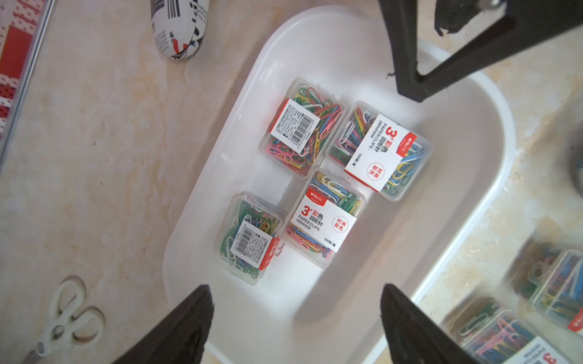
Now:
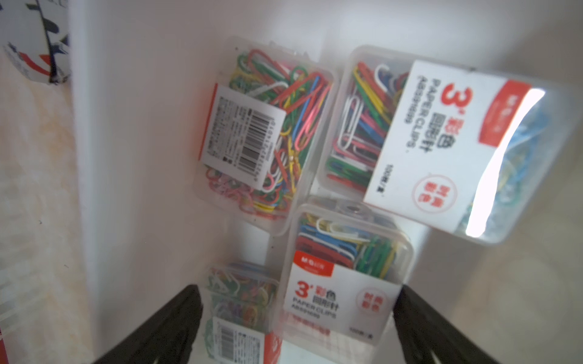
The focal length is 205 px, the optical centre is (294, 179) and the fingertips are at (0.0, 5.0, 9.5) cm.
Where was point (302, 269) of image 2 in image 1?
[309, 199]
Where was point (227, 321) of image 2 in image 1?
[251, 224]
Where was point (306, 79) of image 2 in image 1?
[331, 106]
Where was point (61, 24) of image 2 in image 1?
[201, 32]
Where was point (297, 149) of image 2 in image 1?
[320, 138]
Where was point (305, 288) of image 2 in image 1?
[307, 210]
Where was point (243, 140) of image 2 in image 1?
[296, 127]
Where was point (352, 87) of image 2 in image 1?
[352, 117]
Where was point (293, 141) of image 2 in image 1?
[319, 134]
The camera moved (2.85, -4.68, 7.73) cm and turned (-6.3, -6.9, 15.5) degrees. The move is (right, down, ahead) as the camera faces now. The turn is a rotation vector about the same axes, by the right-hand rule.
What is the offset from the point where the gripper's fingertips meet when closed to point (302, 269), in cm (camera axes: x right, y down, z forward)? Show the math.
Match in image 1: (309, 199)
Lens distortion: small
Corrected for the turn = (309, 199) rotated by (6.3, 6.9, -15.5) degrees = (336, 169)
Disparity in y = 169 − 269 = -100 px
Pixels from centre = 169 − 179 = -10 px
Depth = (focal length × move down − pixels from centre × move ahead) ÷ disparity = (205 × (-4.68) − (-10) × 7.73) ÷ (-100) = (-959.4 − (-77.3)) ÷ (-100) = -882.1 ÷ (-100) = 8.8 cm
Right of the camera ≈ 0.3 cm
Down from the camera ≈ 3.6 cm
Offset = (right, down, depth) − fingertips = (0.3, 3.6, 8.8) − (0.0, 5.0, 9.5) = (0.3, -1.4, -0.7) cm
Between the fingers? maybe
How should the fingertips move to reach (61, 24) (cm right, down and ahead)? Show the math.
Match in image 1: (201, 32)
Lens distortion: small
Corrected for the turn = (201, 32) rotated by (6.3, 6.9, -15.5) degrees = (184, 34)
Disparity in x = 184 − 61 = 123 px
Pixels from centre = 184 − 294 = -110 px
Depth = (focal length × move right − pixels from centre × move ahead) ÷ disparity = (205 × 2.85 − (-110) × 7.73) ÷ 123 = (584.25 − (-850.3)) ÷ 123 = 1434.55 ÷ 123 = 11.7 cm
Right of the camera ≈ -13.4 cm
Down from the camera ≈ -8.4 cm
Offset = (right, down, depth) − fingertips = (-13.4, -8.4, 11.7) − (0.0, 5.0, 9.5) = (-13.4, -13.4, 2.2) cm
Between the fingers? no
